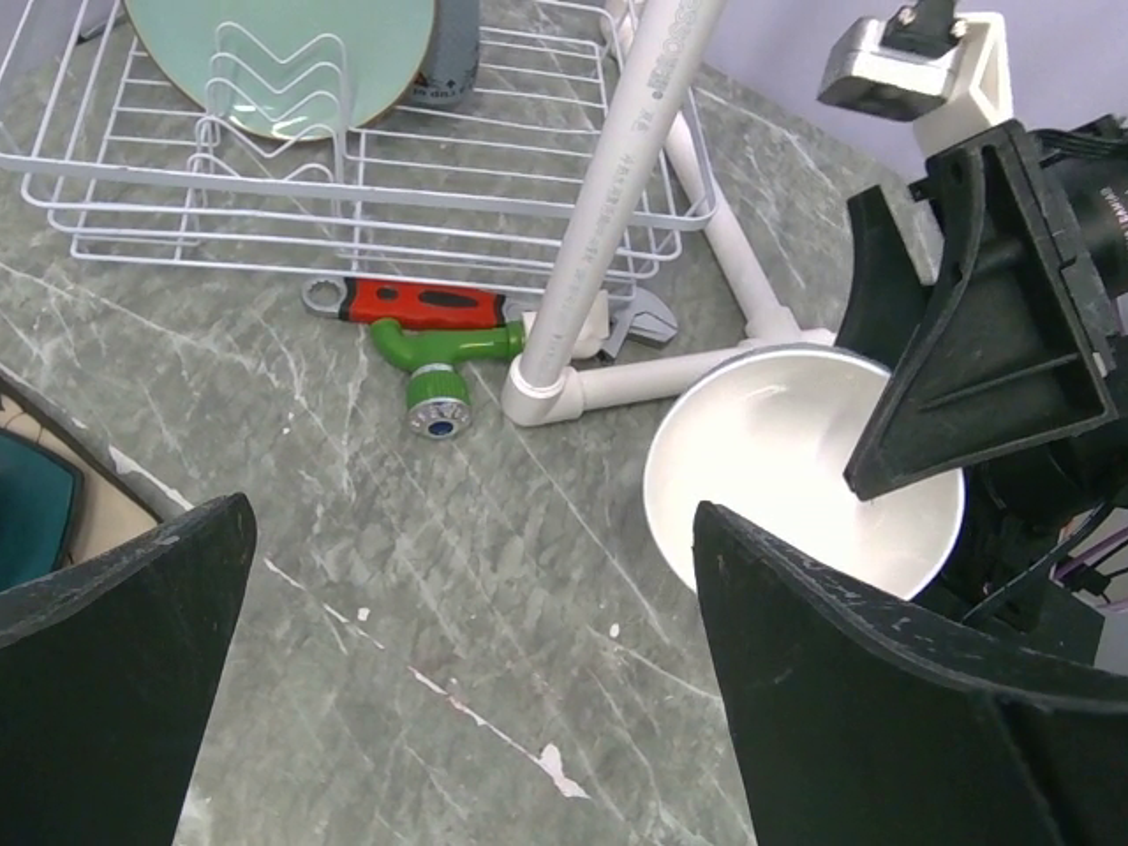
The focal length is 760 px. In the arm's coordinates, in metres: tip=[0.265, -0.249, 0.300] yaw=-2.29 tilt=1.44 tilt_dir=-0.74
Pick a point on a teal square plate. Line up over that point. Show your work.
Teal square plate: pixel (23, 480)
Where the gripper would land: (402, 745)
Error right in the image ≈ -0.204 m
Error up in the image ≈ 0.113 m
Image right, in the arm's axes = (cos(yaw), sin(yaw)) = (cos(-2.29), sin(-2.29)) = (-0.659, -0.752)
Image up, in the arm's axes = (-sin(yaw), cos(yaw)) = (0.752, -0.659)
Move = error right * image right + error up * image up = -0.204 * (-0.659, -0.752) + 0.113 * (0.752, -0.659) = (0.219, 0.079) m
Goal = tip + move = (0.265, -0.249) + (0.219, 0.079) = (0.484, -0.170) m
Length of the move = sqrt(0.219^2 + 0.079^2) = 0.233 m
Lined up before the move (within 0.02 m)? 0.233 >= 0.02, so no
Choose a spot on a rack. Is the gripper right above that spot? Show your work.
Rack: pixel (423, 198)
Where the gripper would land: (402, 745)
Error right in the image ≈ -0.015 m (measured in the arm's xy plane; from this camera angle, the point appears right of the landing spot)
Error up in the image ≈ 0.278 m
Image right, in the arm's axes = (cos(yaw), sin(yaw)) = (cos(-2.29), sin(-2.29)) = (-0.659, -0.752)
Image up, in the arm's axes = (-sin(yaw), cos(yaw)) = (0.752, -0.659)
Move = error right * image right + error up * image up = -0.015 * (-0.659, -0.752) + 0.278 * (0.752, -0.659) = (0.219, -0.172) m
Goal = tip + move = (0.265, -0.249) + (0.219, -0.172) = (0.484, -0.421) m
Length of the move = sqrt(0.219^2 + (-0.172)^2) = 0.278 m
Lined up (within 0.02 m)? 0.278 >= 0.02, so no
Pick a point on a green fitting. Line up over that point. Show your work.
Green fitting: pixel (429, 353)
Where the gripper would land: (402, 745)
Error right in the image ≈ -0.002 m
Error up in the image ≈ 0.225 m
Image right, in the arm's axes = (cos(yaw), sin(yaw)) = (cos(-2.29), sin(-2.29)) = (-0.659, -0.752)
Image up, in the arm's axes = (-sin(yaw), cos(yaw)) = (0.752, -0.659)
Move = error right * image right + error up * image up = -0.002 * (-0.659, -0.752) + 0.225 * (0.752, -0.659) = (0.171, -0.147) m
Goal = tip + move = (0.265, -0.249) + (0.171, -0.147) = (0.436, -0.396) m
Length of the move = sqrt(0.171^2 + (-0.147)^2) = 0.225 m
Lined up before the move (within 0.02 m)? 0.225 >= 0.02, so no
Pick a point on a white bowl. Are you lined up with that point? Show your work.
White bowl: pixel (755, 439)
Where the gripper would land: (402, 745)
Error right in the image ≈ 0.127 m
Error up in the image ≈ 0.094 m
Image right, in the arm's axes = (cos(yaw), sin(yaw)) = (cos(-2.29), sin(-2.29)) = (-0.659, -0.752)
Image up, in the arm's axes = (-sin(yaw), cos(yaw)) = (0.752, -0.659)
Move = error right * image right + error up * image up = 0.127 * (-0.659, -0.752) + 0.094 * (0.752, -0.659) = (-0.013, -0.157) m
Goal = tip + move = (0.265, -0.249) + (-0.013, -0.157) = (0.252, -0.406) m
Length of the move = sqrt((-0.013)^2 + (-0.157)^2) = 0.158 m
Lined up (within 0.02 m)? 0.158 >= 0.02, so no
